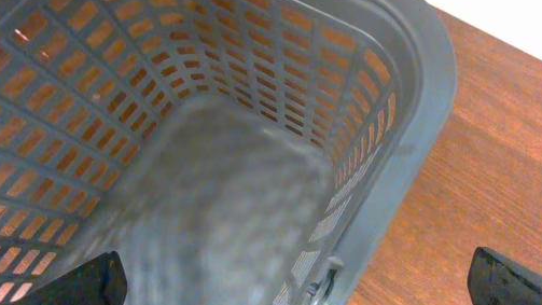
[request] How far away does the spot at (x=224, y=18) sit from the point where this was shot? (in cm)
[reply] It's 30.9 centimetres away.
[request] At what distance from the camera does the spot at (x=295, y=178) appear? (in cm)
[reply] 42.3 centimetres, roughly.
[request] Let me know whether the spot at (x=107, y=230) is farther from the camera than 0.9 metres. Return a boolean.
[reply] False
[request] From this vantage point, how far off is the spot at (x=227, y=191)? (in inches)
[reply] It's roughly 16.8 inches from the lens.
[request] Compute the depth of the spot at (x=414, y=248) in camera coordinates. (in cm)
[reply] Its depth is about 41.2 centimetres.
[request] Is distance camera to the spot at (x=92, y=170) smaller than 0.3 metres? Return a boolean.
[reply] False
